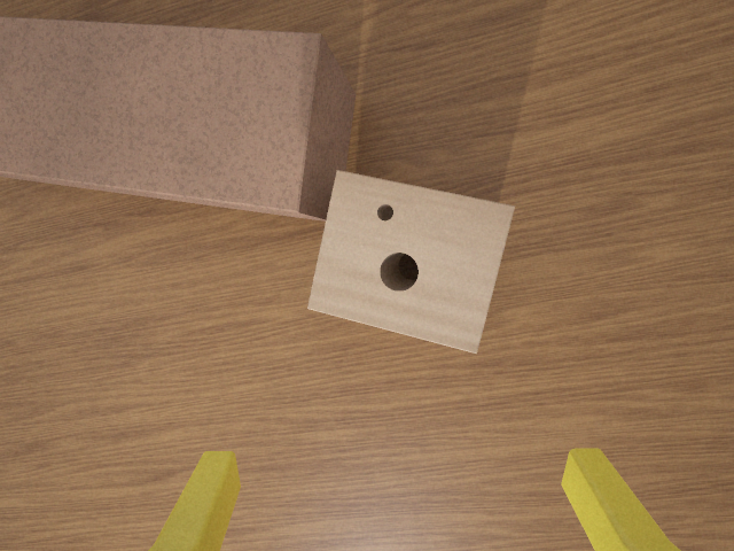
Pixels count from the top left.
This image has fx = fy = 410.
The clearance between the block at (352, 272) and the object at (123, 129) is 1.2 centimetres.
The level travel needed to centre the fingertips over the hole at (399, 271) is 5.8 centimetres.
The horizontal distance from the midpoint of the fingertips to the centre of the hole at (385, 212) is 8.2 centimetres.
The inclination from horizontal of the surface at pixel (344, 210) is 0°.
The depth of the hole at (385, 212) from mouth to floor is 1.2 centimetres.
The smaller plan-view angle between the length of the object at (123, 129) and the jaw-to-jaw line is 9°.
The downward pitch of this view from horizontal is 79°.
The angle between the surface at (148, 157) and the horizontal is 0°.
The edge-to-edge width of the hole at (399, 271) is 1.6 centimetres.
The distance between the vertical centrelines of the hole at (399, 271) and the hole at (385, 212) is 2.5 centimetres.
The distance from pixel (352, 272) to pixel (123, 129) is 12.4 centimetres.
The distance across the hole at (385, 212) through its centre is 0.7 centimetres.
